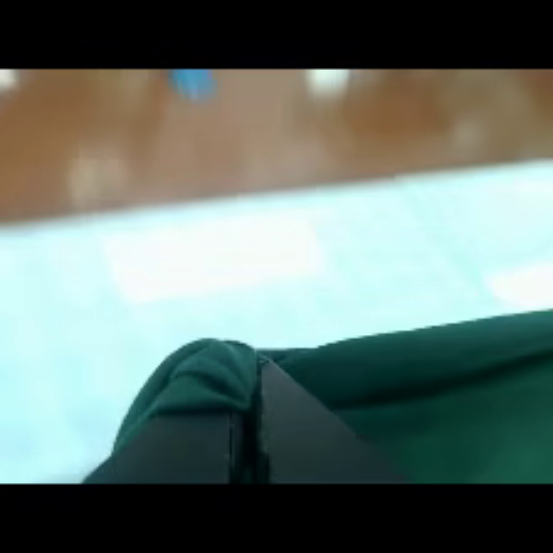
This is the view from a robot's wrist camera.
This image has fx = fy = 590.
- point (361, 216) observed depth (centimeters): 102
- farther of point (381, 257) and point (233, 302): point (381, 257)
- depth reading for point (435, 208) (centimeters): 109
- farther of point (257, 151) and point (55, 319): point (257, 151)
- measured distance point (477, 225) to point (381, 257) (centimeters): 25
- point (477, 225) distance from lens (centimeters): 110
